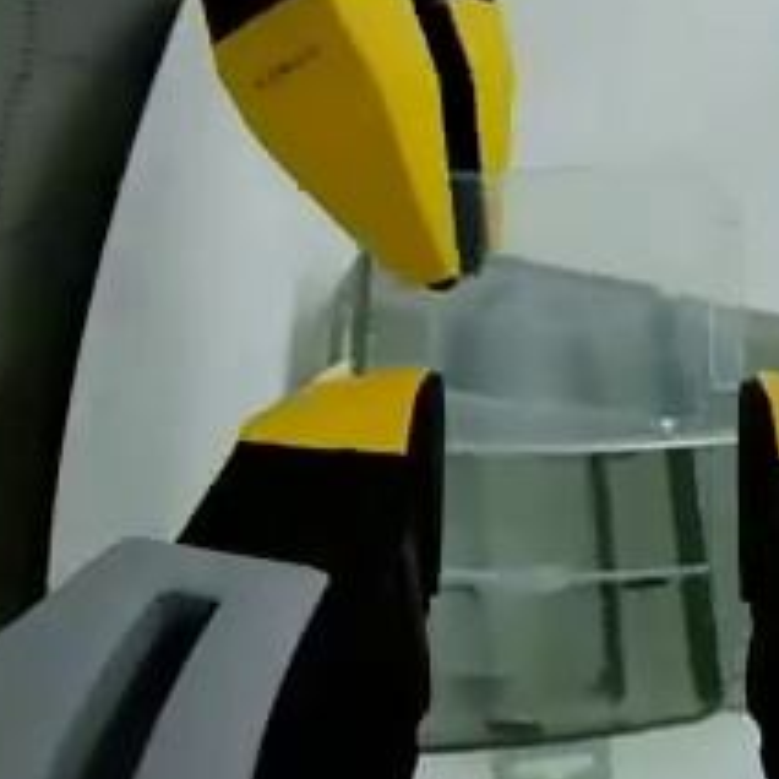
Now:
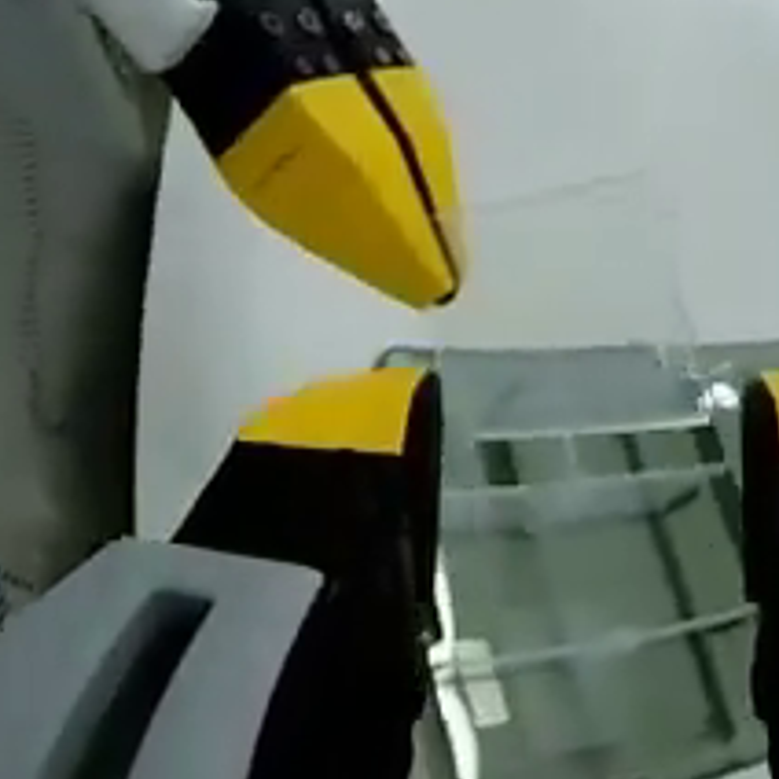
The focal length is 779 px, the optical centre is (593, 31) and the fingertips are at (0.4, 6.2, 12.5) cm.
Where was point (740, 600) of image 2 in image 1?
[666, 561]
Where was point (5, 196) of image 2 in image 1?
[9, 2]
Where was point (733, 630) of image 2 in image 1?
[652, 589]
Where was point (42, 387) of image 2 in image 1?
[1, 198]
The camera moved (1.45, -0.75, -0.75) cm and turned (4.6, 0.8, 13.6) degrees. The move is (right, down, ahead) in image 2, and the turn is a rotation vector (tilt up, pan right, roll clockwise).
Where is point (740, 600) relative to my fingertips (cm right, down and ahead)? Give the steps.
Same point in image 1: (666, 561)
Lens distortion: too large to triangulate
Depth by eye ≈ 21.4 cm
Right of the camera ≈ 5.1 cm
Down from the camera ≈ 19.8 cm
From the fingertips = (right, down, depth) - fingertips = (5.1, 19.8, 21.4) - (0.4, 6.2, 12.5) = (4.7, 13.6, 8.9) cm
Between the fingers? no
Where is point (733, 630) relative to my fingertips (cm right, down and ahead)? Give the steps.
Same point in image 1: (652, 589)
Lens distortion: too large to triangulate
Depth by eye ≈ 21.3 cm
Right of the camera ≈ 5.0 cm
Down from the camera ≈ 21.2 cm
From the fingertips = (right, down, depth) - fingertips = (5.0, 21.2, 21.3) - (0.4, 6.2, 12.5) = (4.6, 15.0, 8.8) cm
Between the fingers? no
